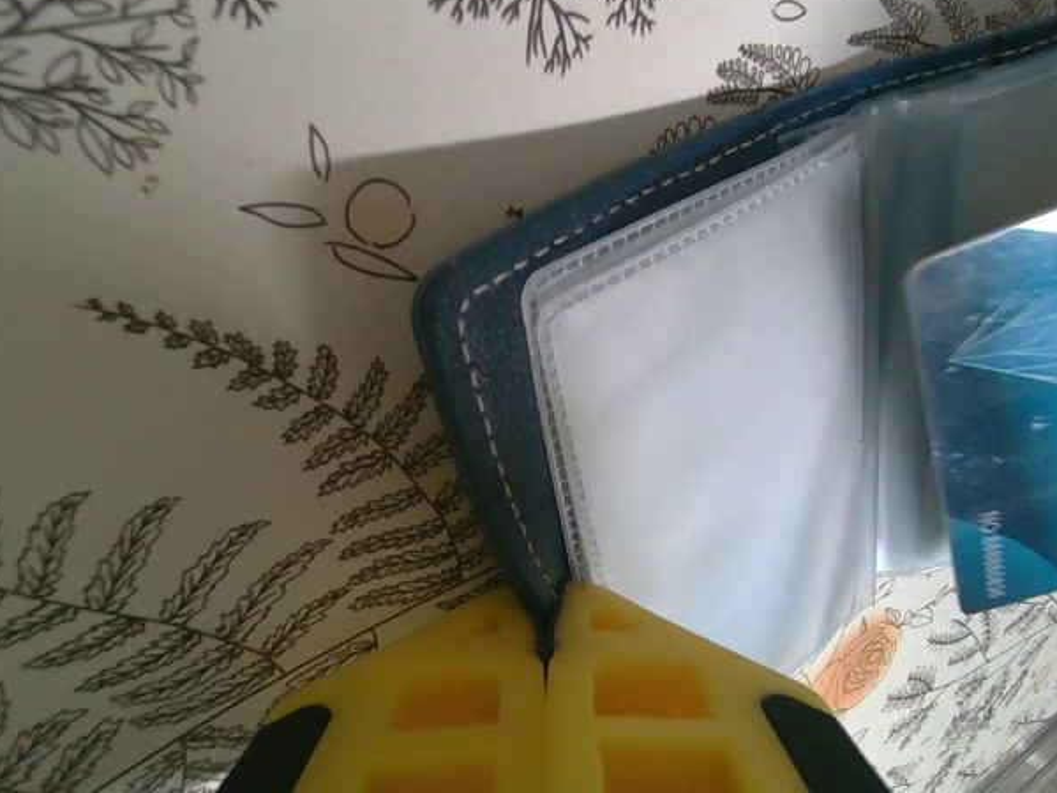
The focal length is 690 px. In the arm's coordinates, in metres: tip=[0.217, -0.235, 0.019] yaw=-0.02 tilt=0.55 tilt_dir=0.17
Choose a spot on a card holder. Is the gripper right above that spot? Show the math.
Card holder: pixel (669, 361)
Where the gripper would land: (517, 591)
Gap right in the image ≈ 0.015 m
Gap up in the image ≈ 0.035 m
Image right, in the arm's axes = (cos(yaw), sin(yaw)) = (cos(-0.02), sin(-0.02)) = (1.000, -0.020)
Image up, in the arm's axes = (-sin(yaw), cos(yaw)) = (0.020, 1.000)
Move = gap right * image right + gap up * image up = 0.015 * (1.000, -0.020) + 0.035 * (0.020, 1.000) = (0.016, 0.035) m
Target = tip + move = (0.217, -0.235) + (0.016, 0.035) = (0.233, -0.200) m
Length of the move = sqrt(0.016^2 + 0.035^2) = 0.038 m
Lined up (within 0.02 m)? 0.038 >= 0.02, so no
